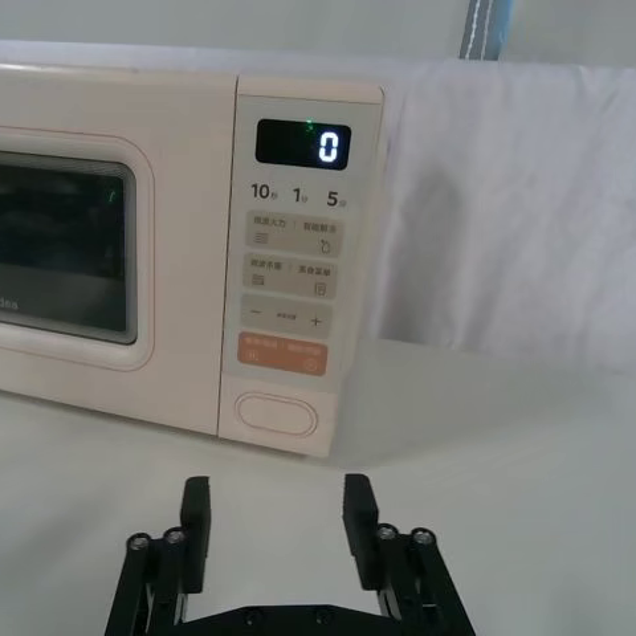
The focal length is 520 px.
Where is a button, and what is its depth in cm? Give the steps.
Location: (266, 411)
Edge pixels: (236, 406), (316, 421)
Apparent size = √((316 − 236)² + (421 − 406)²) = 81 px
Actual size ≈ 5.6 cm
Depth = focal length × actual size ÷ apparent size = 520 × 5.6 ÷ 81 = 36.0 cm
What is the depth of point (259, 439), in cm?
37.0
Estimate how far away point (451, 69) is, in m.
0.565
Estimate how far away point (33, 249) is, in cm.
36.4
